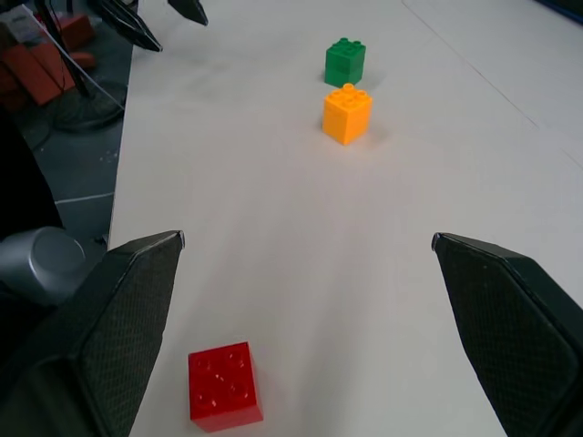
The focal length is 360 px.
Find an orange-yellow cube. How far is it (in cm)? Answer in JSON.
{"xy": [347, 105], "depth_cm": 30.4}
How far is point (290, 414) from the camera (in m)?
0.188
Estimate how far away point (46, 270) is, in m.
0.369
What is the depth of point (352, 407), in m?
0.188
